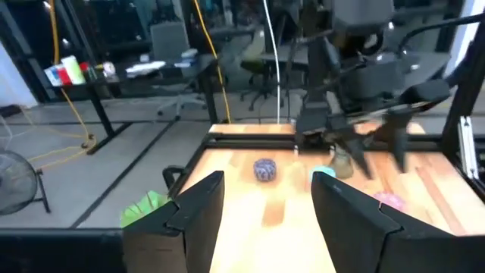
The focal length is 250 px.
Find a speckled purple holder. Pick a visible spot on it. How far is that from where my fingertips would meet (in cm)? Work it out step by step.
Where the fingertips would meet: pixel (267, 182), depth ≈ 11.0 cm
Speckled purple holder: pixel (264, 168), depth ≈ 67.4 cm
Ahead = object depth - fingertip depth = 67.4 - 11.0 = 56.4 cm
Right of the fingertips ≈ 4.5 cm
Down from the fingertips ≈ 6.2 cm
Distance = √(ahead² + right² + down²) = √(56.4² + 4.5² + 6.2²) = 56.9 cm
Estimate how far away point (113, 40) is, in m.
3.592
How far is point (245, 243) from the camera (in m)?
0.523
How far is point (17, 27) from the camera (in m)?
3.669
